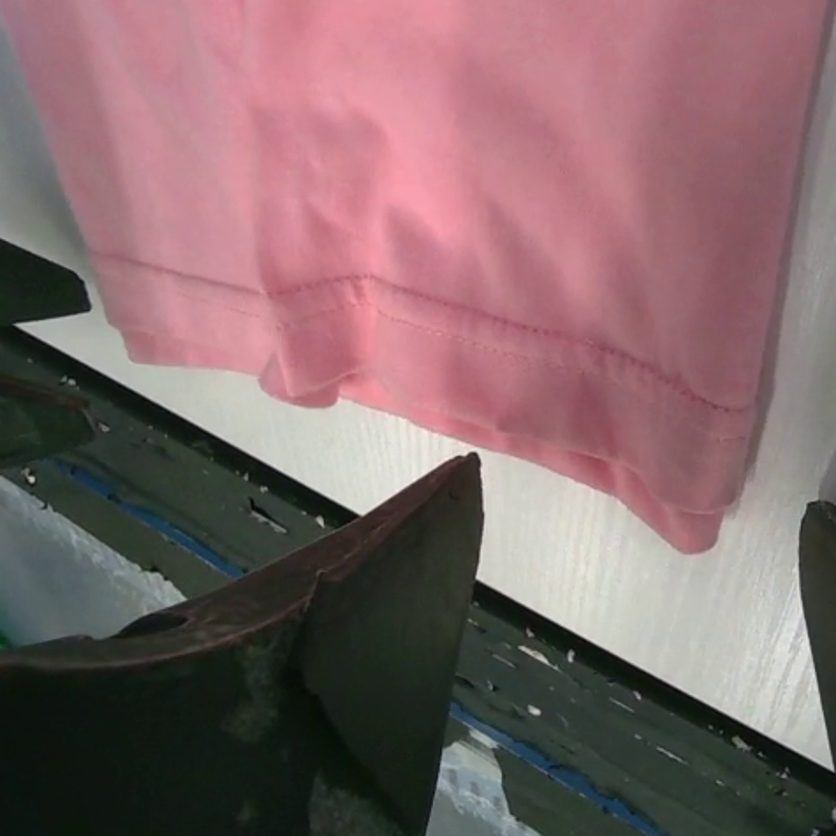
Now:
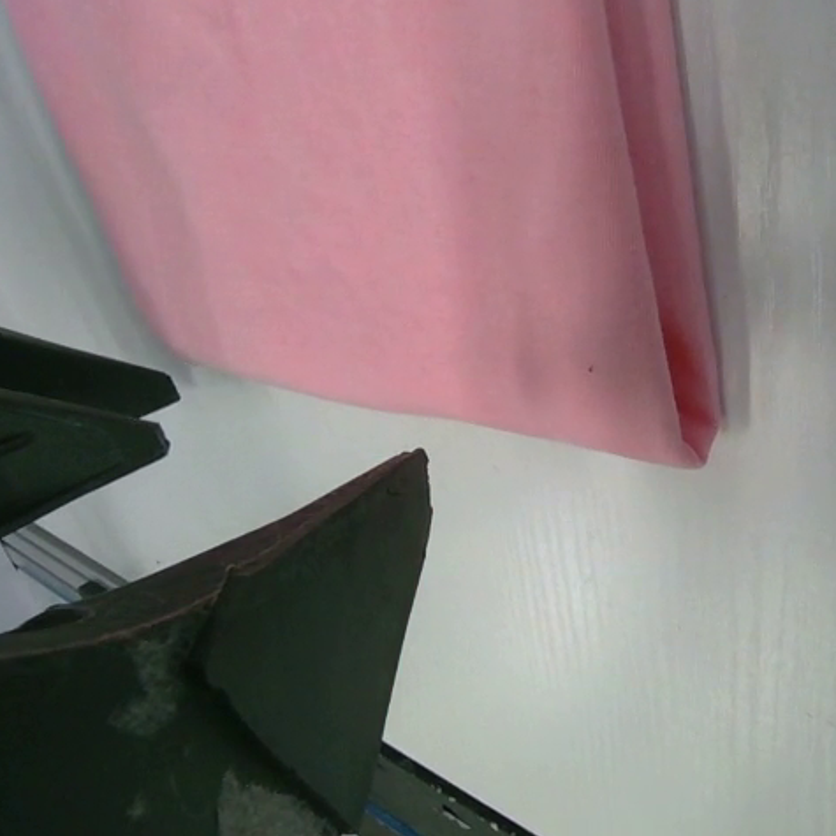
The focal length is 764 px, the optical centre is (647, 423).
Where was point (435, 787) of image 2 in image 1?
[241, 472]
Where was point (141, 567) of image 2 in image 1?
out of view
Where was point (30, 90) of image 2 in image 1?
out of view
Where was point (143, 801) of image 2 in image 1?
on the gripper
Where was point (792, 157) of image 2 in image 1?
out of view
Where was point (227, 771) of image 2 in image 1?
on the gripper
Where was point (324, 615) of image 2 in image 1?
on the gripper
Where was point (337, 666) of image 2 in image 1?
on the gripper
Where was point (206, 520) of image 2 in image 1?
out of view
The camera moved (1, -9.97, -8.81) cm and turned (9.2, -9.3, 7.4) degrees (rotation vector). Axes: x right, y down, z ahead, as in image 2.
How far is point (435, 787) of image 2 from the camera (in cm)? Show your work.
In image 1: (241, 472)
Lens distortion: small
Corrected for the turn = (241, 472) rotated by (-9.2, 9.3, -7.4) degrees = (397, 632)
Parallax in y = 632 - 787 = -155 px
Pixels from centre = 632 - 423 = 209 px
Depth = (focal length * move down - pixels from centre * move ahead) / parallax = (764 * (-9.97) - 209 * (-8.81)) / (-155) = (-7617.08 - (-1841.29)) / (-155) = -5775.79 / (-155) = 37.3 cm
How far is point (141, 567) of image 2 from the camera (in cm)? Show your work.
In image 1: out of view, so can't triangulate
Depth by eye: about 48.2 cm
